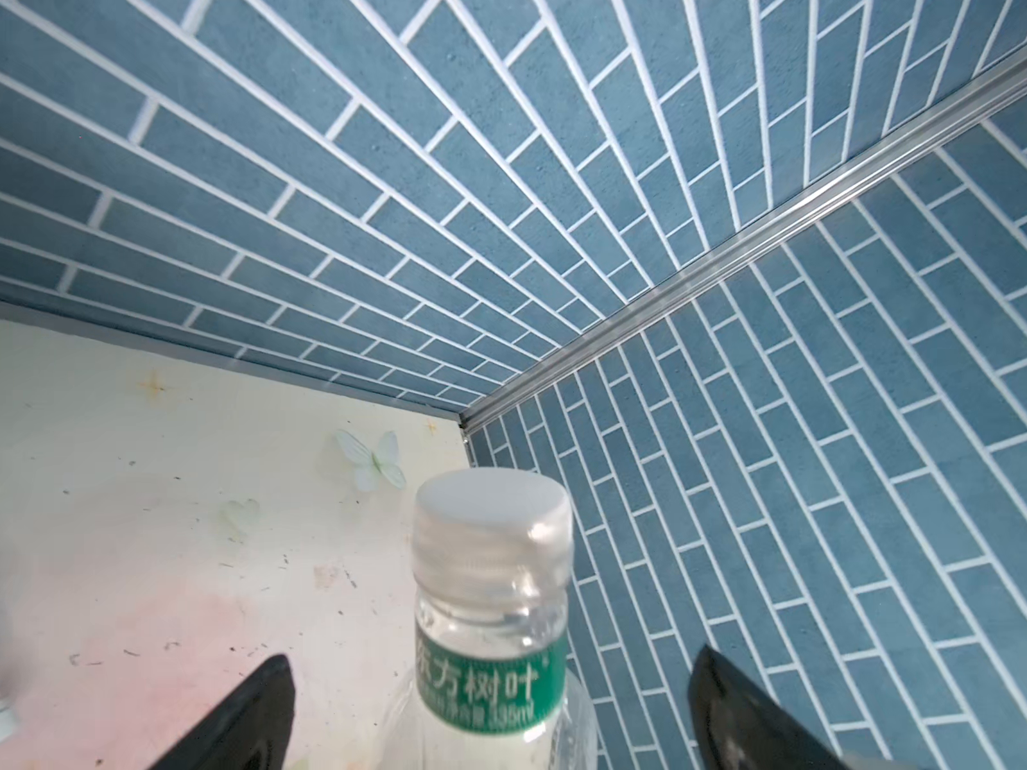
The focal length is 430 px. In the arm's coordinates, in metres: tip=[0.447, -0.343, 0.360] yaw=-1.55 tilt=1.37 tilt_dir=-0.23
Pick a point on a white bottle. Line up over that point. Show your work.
White bottle: at (490, 707)
Where the gripper would land: (476, 674)
Offset right in the picture ≈ 0.007 m
Offset up in the picture ≈ -0.005 m
Picture right, in the arm's axes = (cos(yaw), sin(yaw)) = (cos(-1.55), sin(-1.55)) = (0.021, -1.000)
Picture up, in the arm's axes = (-sin(yaw), cos(yaw)) = (1.000, 0.021)
Move = offset right × picture right + offset up × picture up = 0.007 × (0.021, -1.000) + (-0.005) × (1.000, 0.021) = (-0.005, -0.007) m
Goal = tip + move = (0.447, -0.343) + (-0.005, -0.007) = (0.442, -0.350) m
Distance to move = √((-0.005)² + (-0.007)²) = 0.009 m
Lined up to begin with (within 0.02 m)? 0.009 < 0.02, so yes
